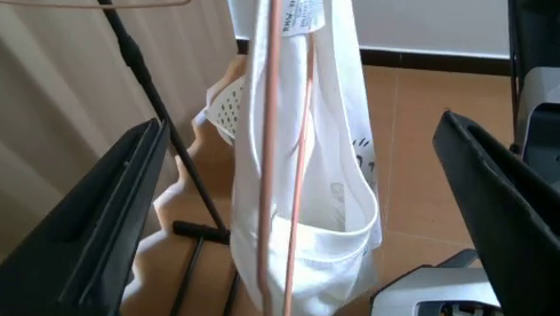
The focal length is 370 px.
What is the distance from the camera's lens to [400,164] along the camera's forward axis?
136.0 centimetres

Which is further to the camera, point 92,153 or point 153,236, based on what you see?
point 153,236

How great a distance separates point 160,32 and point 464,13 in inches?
43.21

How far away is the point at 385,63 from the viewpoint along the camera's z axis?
163.2 centimetres

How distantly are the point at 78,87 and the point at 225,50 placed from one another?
88.1cm

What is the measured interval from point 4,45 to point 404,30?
133.3cm

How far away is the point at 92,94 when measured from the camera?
864 millimetres

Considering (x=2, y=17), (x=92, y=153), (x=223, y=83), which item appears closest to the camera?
(x=2, y=17)

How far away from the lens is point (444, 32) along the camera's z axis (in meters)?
1.451

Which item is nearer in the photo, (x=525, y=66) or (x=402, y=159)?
(x=525, y=66)

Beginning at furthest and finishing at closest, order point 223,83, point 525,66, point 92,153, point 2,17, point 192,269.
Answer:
point 223,83, point 192,269, point 92,153, point 2,17, point 525,66

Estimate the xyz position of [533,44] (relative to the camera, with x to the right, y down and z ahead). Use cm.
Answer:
(27.9, -12.6, 40.5)

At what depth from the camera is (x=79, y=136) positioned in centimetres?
85.1

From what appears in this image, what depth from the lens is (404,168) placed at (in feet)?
4.418

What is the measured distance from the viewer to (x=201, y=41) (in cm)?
137.6

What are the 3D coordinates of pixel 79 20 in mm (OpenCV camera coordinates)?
(-435, -299, 779)

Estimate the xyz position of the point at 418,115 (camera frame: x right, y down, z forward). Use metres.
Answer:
(0.552, -0.173, 1.478)

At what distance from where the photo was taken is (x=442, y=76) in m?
1.584

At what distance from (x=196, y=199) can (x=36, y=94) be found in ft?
2.373

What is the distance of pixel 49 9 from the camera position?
70.6cm

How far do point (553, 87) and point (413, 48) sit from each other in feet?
4.147

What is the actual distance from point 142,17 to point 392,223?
0.993 m

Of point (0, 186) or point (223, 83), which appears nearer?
point (0, 186)
